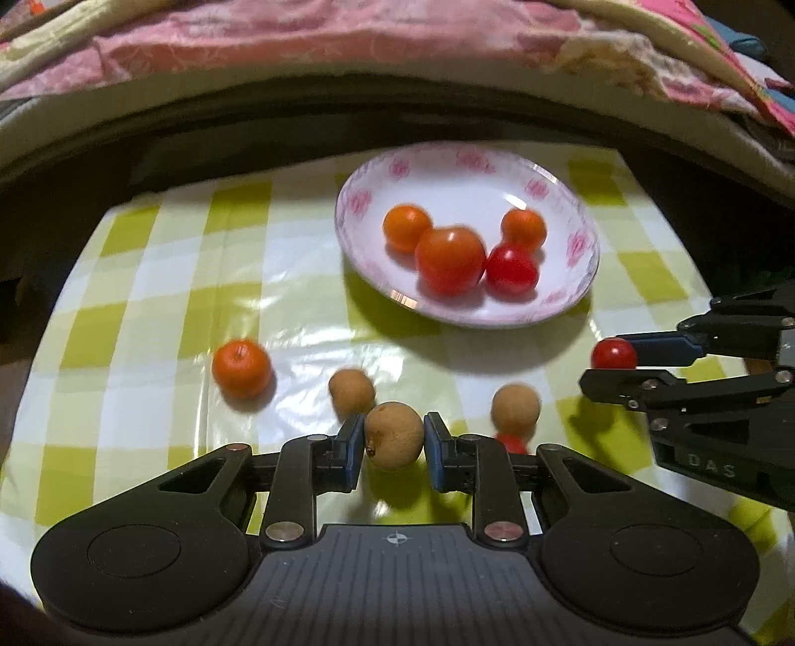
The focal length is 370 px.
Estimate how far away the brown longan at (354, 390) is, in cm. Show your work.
True span ≈ 2.2 cm
Endpoints: (331, 397), (374, 386)
Apparent span = √((374 - 331)² + (397 - 386)²) = 44 px
Distance from the camera = focal length · true span / apparent span = 370 · 2.2 / 44 = 18.5 cm
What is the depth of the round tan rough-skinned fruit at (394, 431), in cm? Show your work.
True span ≈ 2.7 cm
Endpoints: (394, 402), (394, 469)
Apparent span = 469 - 402 = 67 px
Distance from the camera = focal length · true span / apparent span = 370 · 2.7 / 67 = 14.9 cm
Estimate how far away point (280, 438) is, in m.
0.182
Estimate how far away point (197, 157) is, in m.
0.280
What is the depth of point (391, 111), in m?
0.274
